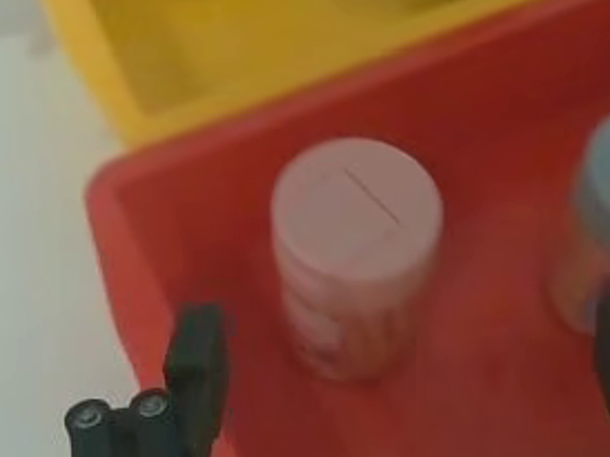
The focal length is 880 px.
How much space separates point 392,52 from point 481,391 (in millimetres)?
122

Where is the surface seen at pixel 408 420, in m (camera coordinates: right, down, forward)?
(0.036, 0.065, 0.304)

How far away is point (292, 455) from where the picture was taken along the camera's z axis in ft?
0.988

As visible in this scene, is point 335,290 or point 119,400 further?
point 119,400

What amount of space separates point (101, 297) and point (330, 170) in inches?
4.67

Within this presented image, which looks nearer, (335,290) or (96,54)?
(335,290)

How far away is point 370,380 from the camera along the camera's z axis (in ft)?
1.013

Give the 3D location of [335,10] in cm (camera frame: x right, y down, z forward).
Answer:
(1.4, -10.2, 40.1)

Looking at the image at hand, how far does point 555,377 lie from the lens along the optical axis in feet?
1.009

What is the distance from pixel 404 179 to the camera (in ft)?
0.843

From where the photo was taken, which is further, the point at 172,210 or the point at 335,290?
the point at 172,210

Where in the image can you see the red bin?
(183, 295)

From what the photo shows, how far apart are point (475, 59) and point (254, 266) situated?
0.112 m

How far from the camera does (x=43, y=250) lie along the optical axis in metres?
0.346

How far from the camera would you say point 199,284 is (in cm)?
32.9

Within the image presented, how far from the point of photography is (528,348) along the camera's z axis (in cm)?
31.4

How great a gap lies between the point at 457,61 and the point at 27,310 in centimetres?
18.2

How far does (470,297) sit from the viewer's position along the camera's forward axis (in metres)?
0.325
